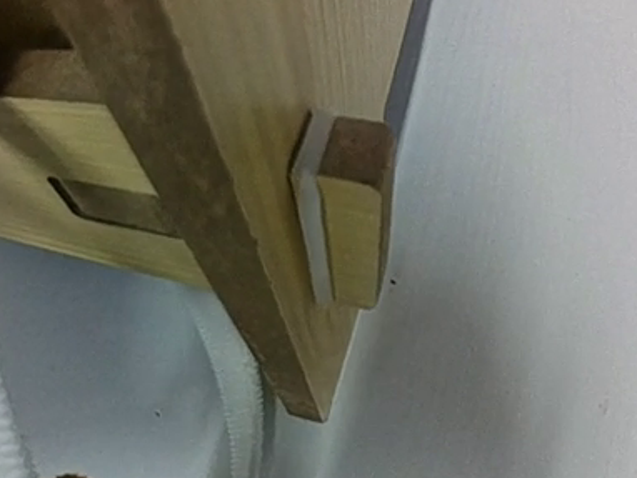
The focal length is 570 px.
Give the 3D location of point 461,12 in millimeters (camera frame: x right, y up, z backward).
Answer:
(58, 89, -211)

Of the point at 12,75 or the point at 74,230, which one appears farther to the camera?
the point at 74,230

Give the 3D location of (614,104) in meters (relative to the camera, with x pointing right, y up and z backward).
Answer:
(0.107, 0.048, -0.184)

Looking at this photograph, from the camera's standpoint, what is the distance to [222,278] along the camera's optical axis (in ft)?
0.227

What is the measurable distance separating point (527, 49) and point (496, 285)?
0.099 m

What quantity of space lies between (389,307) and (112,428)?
0.270 ft

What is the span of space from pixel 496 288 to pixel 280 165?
11.0cm

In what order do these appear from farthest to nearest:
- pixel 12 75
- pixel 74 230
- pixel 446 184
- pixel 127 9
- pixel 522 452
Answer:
pixel 446 184 → pixel 522 452 → pixel 74 230 → pixel 12 75 → pixel 127 9

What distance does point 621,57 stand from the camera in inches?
7.68

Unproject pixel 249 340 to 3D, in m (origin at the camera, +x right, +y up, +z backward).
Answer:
(-0.011, -0.016, -0.088)

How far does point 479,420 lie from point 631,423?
4.3 centimetres

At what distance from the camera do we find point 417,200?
0.170 m

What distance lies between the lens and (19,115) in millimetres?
67

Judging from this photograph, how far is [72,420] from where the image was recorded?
14.4 centimetres

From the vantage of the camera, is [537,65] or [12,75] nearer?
[12,75]

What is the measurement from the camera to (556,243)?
6.28 inches

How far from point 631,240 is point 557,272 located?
2.8cm

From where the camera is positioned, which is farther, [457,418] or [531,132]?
[531,132]

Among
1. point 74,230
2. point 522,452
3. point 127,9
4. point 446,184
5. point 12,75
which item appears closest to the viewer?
point 127,9

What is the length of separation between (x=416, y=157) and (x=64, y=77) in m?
0.130

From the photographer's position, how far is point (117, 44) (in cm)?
3.5

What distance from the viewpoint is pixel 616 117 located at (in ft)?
0.593

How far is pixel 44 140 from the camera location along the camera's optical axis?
0.232 ft
